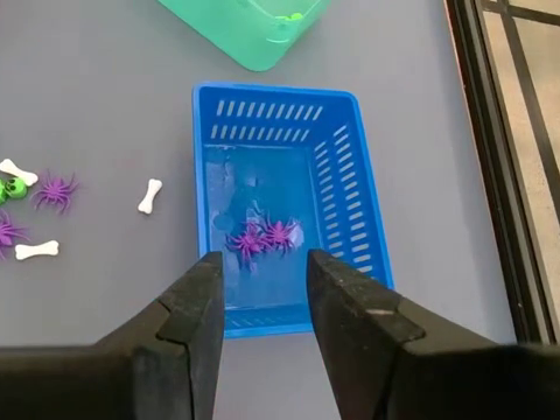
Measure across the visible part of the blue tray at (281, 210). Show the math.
Actual size ≈ 15.2 cm
Opposite edges: (262, 86), (308, 331)
Size in pixels = √((308 − 262)² + (331 − 86)²) = 249 px
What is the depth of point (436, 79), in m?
0.36
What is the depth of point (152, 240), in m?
0.26
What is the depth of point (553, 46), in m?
1.74
